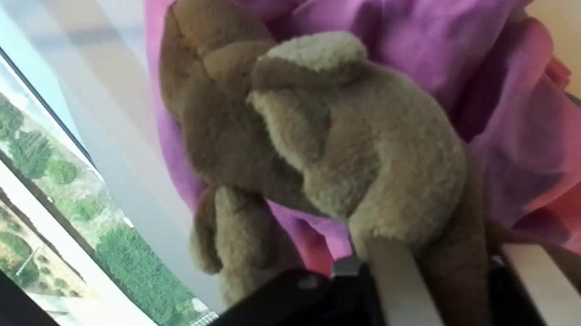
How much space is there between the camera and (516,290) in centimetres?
11.2

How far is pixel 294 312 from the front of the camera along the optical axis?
10.5 cm

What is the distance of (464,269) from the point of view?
0.121 meters

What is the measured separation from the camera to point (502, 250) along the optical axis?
0.396 ft

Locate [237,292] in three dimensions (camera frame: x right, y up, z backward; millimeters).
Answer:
(-15, -36, -149)

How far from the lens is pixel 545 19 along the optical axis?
0.205m

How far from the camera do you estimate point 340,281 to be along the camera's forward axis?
127mm

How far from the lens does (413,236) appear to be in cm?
12.2

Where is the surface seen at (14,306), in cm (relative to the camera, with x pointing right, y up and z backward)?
(-50.1, -26.2, -98.3)

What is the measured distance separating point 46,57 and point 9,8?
2.5 cm

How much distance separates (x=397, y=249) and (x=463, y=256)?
0.60 inches

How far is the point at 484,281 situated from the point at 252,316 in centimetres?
5.6

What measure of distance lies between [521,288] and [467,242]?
0.018 meters

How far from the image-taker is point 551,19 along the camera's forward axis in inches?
8.05

